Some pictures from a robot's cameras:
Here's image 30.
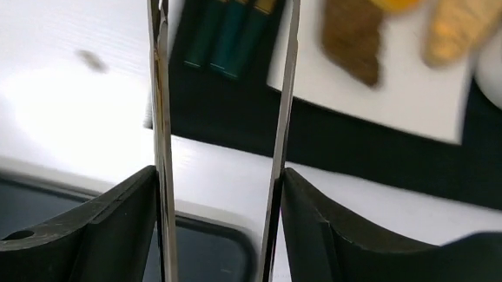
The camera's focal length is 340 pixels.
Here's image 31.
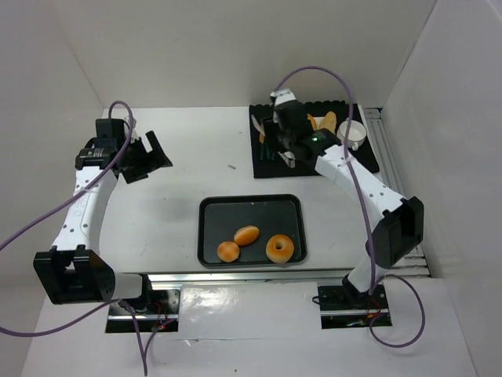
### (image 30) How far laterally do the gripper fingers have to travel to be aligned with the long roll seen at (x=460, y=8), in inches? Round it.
Right 9 inches

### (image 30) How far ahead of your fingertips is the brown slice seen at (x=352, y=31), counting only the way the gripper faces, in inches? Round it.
8 inches

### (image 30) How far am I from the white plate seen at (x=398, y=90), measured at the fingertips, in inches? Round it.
12 inches

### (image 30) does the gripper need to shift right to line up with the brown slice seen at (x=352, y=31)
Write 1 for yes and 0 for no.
1

